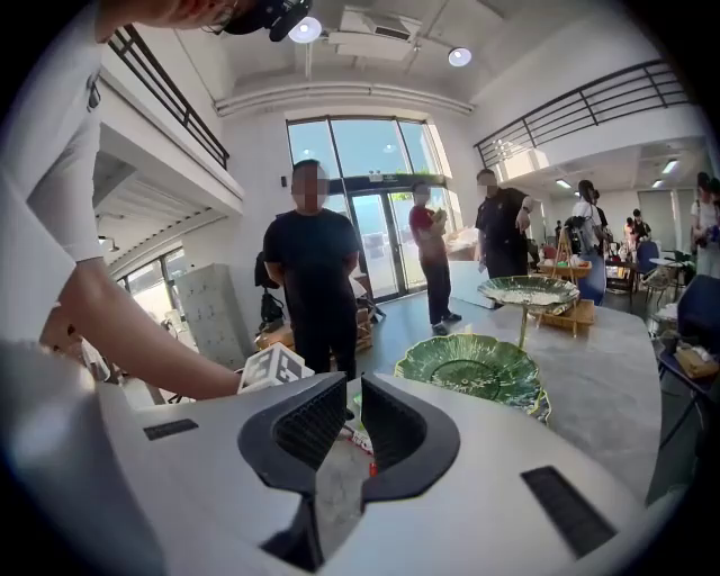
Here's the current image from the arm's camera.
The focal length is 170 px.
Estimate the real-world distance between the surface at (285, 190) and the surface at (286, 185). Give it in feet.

0.3ft

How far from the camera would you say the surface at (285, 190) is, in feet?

8.4ft

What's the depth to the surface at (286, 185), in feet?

8.2ft

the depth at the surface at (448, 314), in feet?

6.9ft

